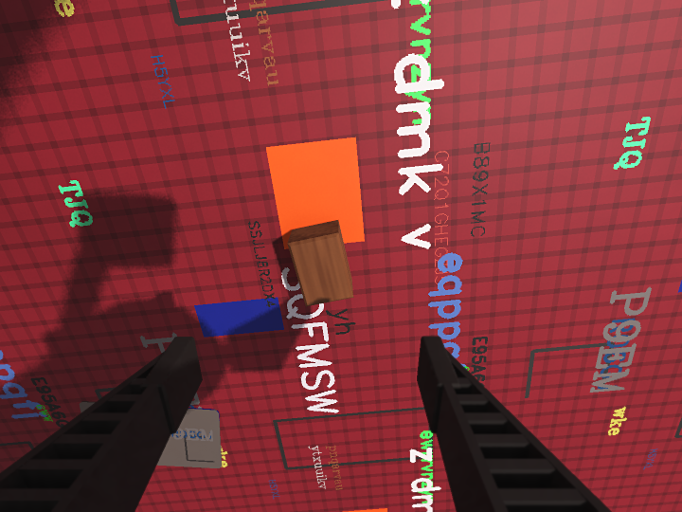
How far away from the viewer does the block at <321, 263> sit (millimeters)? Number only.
161
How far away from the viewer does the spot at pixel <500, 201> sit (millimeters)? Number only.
173
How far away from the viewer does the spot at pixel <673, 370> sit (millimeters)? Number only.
216
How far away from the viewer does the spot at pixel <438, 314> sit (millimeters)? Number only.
198
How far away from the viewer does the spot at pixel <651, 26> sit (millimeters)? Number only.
145
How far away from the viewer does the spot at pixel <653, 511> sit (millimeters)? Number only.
269
